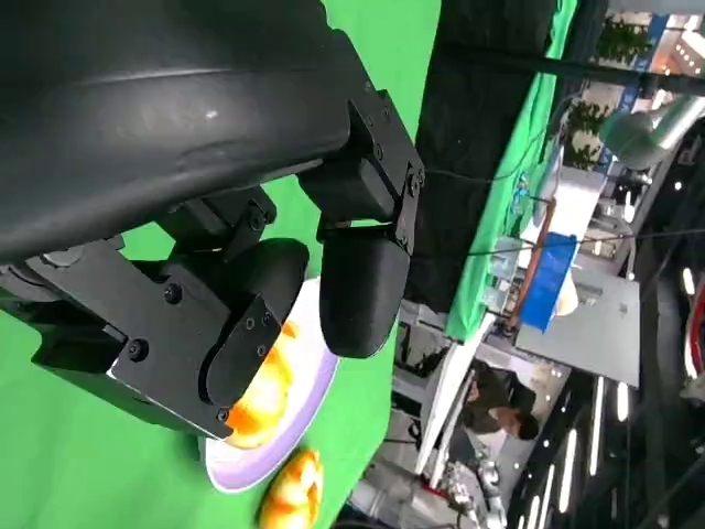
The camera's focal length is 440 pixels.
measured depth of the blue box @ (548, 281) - 104.0 centimeters
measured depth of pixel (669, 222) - 466.0 centimeters
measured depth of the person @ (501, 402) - 276.0 centimeters
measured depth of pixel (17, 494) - 20.8 centimeters
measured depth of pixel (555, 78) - 82.3 centimeters
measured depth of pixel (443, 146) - 88.0 centimeters
